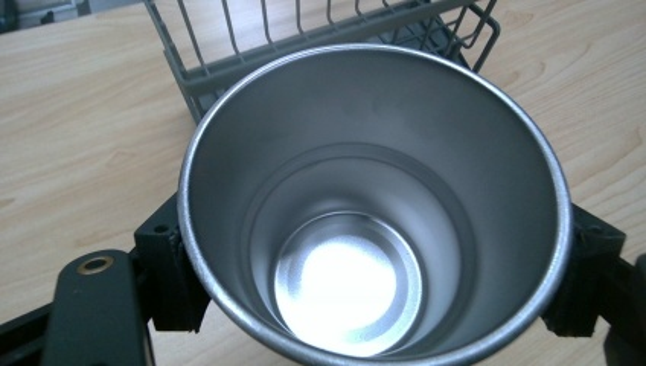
Question: From the camera, how far is the surface at [316, 328]? I need it in cm.
Answer: about 9.8 centimetres

Question: For the surface at [70, 142] and the surface at [567, 83], whose distance to the camera is larger?
Answer: the surface at [567, 83]

Question: Camera-wise, the surface at [93, 57] or the surface at [620, 218], which is closer?
Answer: the surface at [620, 218]

Question: Work out how far the surface at [573, 173] is from the camera's viewpoint. I need it in cm.
Answer: about 25.9 centimetres

Question: does the camera sit more than 20 centimetres from the surface at [108, 119]
Answer: yep

Question: how far between the surface at [316, 328] and the surface at [108, 119]
I need it in cm.
Answer: about 26.4 centimetres

